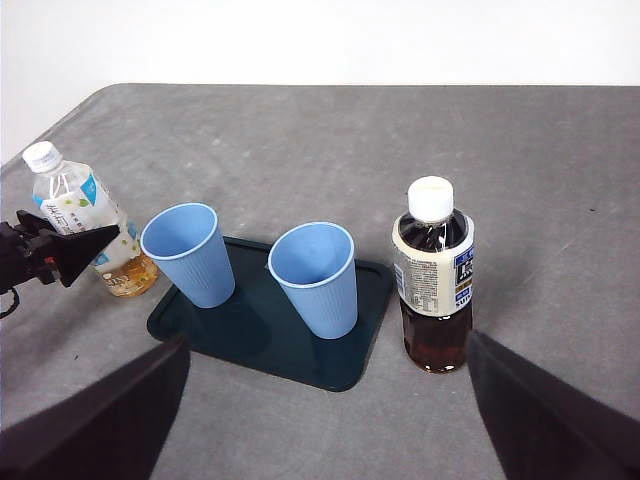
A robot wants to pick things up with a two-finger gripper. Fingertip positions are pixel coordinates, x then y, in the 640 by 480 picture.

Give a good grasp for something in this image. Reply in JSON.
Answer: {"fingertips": [[378, 233], [496, 215]]}

